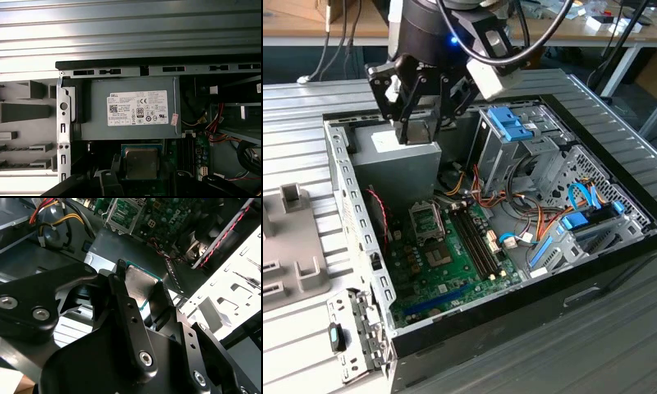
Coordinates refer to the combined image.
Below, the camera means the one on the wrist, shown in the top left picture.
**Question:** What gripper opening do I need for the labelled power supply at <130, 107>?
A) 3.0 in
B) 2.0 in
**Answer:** A

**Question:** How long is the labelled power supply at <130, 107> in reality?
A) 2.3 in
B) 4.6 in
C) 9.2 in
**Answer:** B

